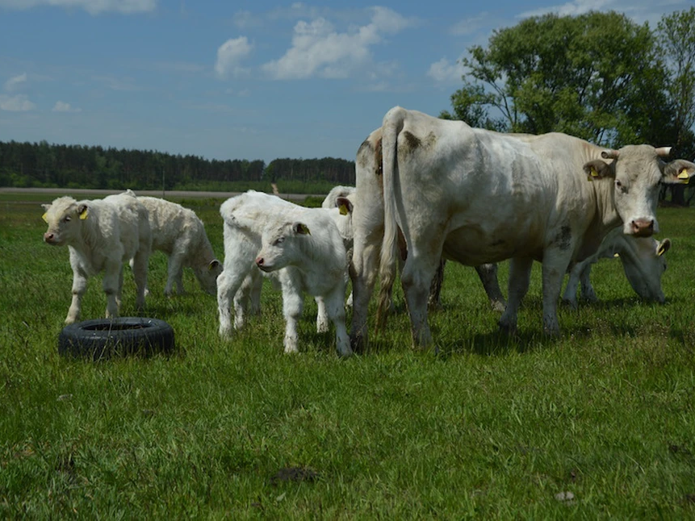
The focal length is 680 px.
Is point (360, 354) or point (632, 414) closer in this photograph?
point (632, 414)

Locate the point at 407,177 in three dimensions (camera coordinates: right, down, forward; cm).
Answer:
(65, -91, 739)

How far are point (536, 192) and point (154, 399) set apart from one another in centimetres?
490

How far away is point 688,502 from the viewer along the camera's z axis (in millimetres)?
3739

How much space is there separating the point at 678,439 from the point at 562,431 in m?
0.78

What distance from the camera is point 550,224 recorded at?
27.4ft

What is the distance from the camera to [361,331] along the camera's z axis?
7743 millimetres

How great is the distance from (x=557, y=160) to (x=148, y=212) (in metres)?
7.59

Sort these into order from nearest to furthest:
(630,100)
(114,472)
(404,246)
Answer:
(114,472)
(404,246)
(630,100)

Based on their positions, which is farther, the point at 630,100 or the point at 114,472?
the point at 630,100

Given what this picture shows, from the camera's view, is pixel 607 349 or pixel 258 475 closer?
pixel 258 475

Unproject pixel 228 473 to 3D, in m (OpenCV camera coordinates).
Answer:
(-0.76, 1.35, 4.32)

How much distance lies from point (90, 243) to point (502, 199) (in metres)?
5.94

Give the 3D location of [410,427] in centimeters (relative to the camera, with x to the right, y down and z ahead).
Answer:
(47, 125, 511)

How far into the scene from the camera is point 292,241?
7115 mm

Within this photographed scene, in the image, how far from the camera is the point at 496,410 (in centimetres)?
541

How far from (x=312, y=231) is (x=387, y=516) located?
4208mm

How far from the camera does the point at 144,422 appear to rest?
203 inches

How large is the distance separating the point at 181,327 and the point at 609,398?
5621 millimetres

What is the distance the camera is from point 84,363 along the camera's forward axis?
667 centimetres

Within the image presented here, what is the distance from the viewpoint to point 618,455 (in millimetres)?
4479

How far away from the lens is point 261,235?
25.7 ft

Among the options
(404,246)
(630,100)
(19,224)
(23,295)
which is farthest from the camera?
(630,100)
